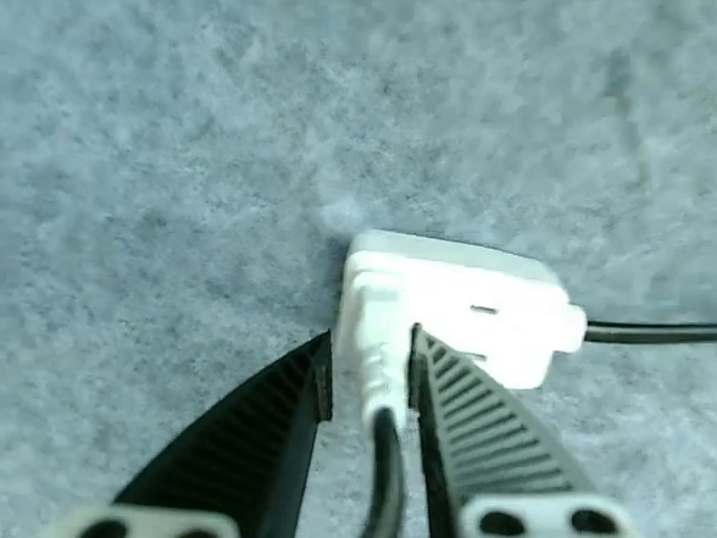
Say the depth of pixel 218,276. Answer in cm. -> 12.8 centimeters
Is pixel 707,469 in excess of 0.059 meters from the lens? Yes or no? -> yes
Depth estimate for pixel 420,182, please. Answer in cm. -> 11.0 centimeters
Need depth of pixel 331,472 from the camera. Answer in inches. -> 6.3 inches
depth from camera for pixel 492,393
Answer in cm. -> 10.3 centimeters
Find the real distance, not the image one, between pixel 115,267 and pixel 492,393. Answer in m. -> 0.090 meters
